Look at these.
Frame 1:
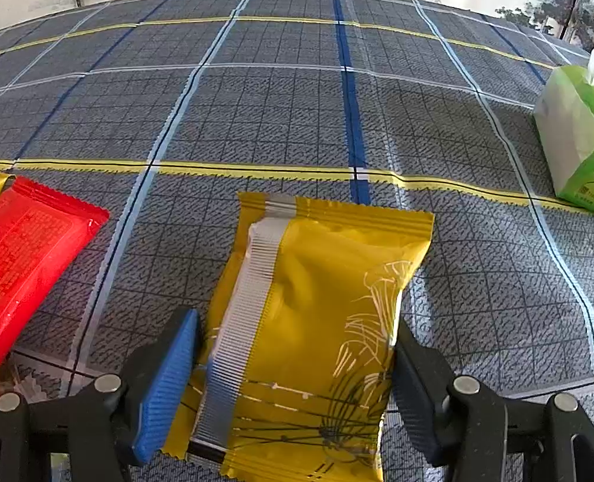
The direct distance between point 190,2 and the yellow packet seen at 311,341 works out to 408 millimeters.
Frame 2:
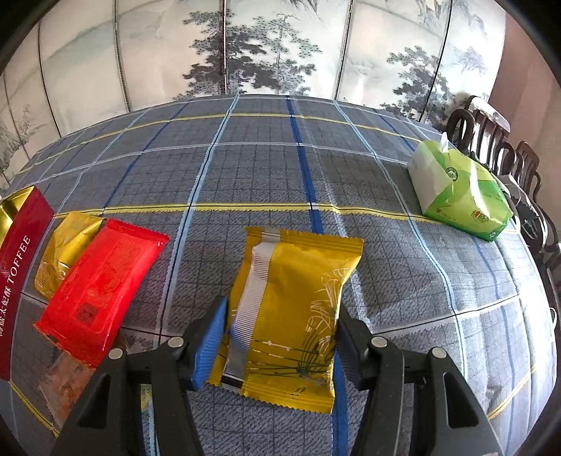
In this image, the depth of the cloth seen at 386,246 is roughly 160 millimeters.
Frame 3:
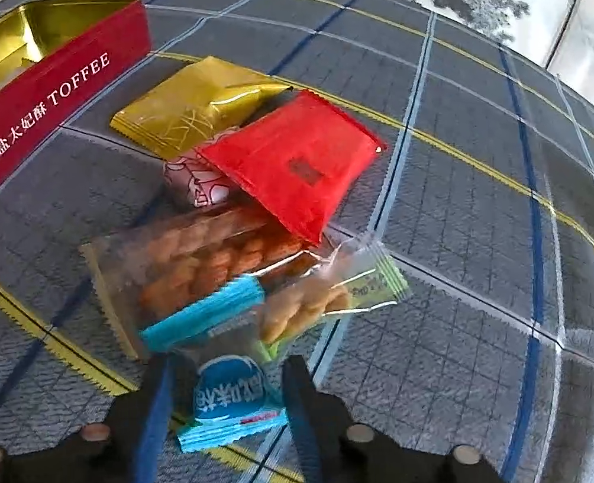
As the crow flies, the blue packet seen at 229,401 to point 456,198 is 171 millimeters.
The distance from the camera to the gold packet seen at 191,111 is 190 millimeters.
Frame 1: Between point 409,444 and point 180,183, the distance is 147 millimeters.
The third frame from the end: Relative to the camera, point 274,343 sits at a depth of 103 millimeters.
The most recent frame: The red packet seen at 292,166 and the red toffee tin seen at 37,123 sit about 166 millimeters from each other.
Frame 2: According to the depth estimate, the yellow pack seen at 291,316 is 99 millimeters from the camera.
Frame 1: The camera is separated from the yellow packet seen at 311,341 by 101 millimeters.
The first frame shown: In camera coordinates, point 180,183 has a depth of 166 millimeters.
